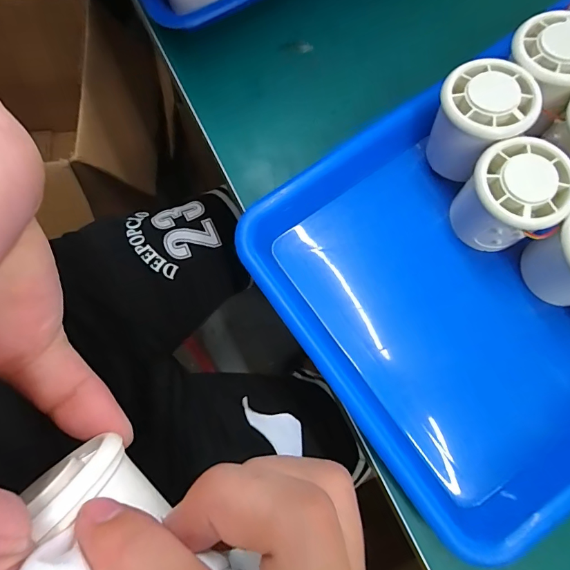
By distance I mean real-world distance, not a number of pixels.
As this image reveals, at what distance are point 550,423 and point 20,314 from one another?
28.2 cm

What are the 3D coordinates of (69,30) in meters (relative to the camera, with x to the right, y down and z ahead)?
(-0.436, -0.514, 0.816)

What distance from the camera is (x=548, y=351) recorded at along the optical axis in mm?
259

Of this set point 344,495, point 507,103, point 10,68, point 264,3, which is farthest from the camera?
point 10,68

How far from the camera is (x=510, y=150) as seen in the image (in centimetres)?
23.8

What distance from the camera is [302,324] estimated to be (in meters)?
0.267

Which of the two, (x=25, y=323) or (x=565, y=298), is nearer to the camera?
(x=25, y=323)

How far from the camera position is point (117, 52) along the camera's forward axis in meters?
0.854

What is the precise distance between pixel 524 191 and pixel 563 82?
0.261 feet

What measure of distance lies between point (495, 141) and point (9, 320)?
0.259 metres

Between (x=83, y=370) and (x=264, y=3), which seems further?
(x=264, y=3)

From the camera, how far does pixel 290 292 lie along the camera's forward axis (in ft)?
0.900

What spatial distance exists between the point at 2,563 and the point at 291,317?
0.189 meters

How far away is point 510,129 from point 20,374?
0.273m

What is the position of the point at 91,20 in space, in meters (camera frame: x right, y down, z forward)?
(-0.384, -0.526, 0.802)

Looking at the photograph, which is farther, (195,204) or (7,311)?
(195,204)

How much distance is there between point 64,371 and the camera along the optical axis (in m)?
0.149

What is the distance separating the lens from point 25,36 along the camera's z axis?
2.679ft

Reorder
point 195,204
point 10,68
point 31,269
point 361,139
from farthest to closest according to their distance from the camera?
1. point 10,68
2. point 195,204
3. point 361,139
4. point 31,269

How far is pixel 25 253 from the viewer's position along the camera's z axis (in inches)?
5.39

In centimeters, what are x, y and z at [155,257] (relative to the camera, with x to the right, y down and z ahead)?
(-15.1, -3.2, 46.7)

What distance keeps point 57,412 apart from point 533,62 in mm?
319

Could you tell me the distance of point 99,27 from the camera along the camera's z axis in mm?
817
